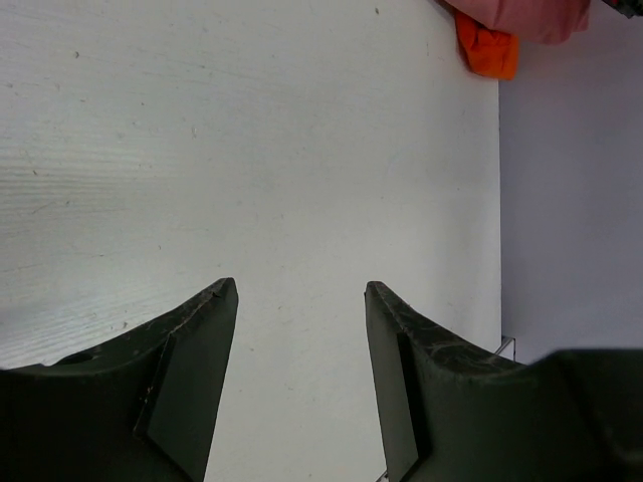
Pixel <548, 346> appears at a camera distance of 74 centimetres.
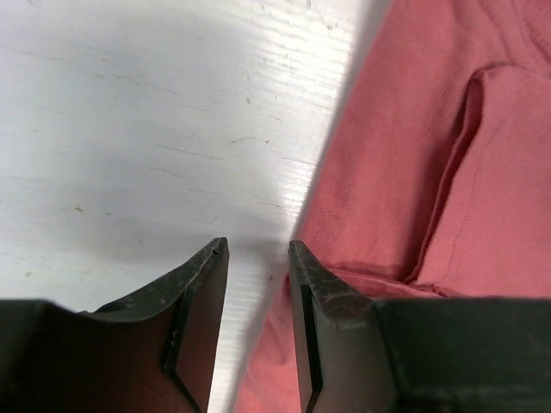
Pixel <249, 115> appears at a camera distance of 14 centimetres.
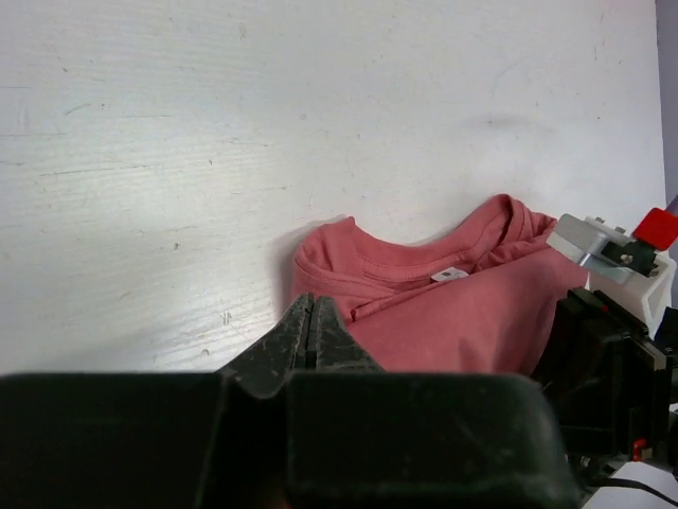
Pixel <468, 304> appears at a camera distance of 27 centimetres.
